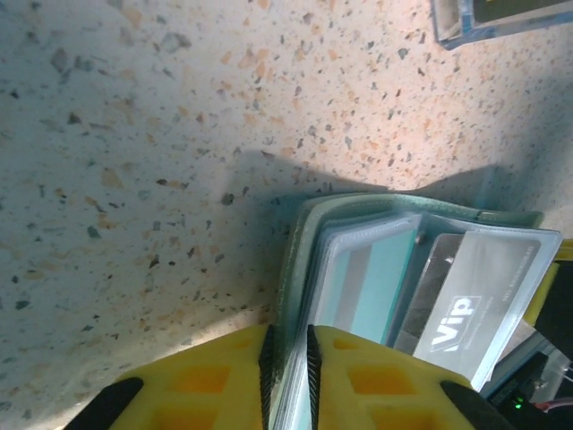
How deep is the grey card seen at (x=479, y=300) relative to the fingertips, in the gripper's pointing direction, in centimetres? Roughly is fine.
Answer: about 4 centimetres
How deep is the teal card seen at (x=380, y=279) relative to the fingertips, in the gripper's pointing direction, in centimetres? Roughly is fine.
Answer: about 3 centimetres
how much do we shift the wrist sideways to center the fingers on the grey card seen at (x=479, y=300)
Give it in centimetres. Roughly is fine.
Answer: 7 centimetres right
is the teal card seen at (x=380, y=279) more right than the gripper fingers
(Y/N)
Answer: Y
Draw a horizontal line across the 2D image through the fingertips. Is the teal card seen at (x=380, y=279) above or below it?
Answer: above
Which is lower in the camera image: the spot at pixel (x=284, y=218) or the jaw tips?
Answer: the jaw tips
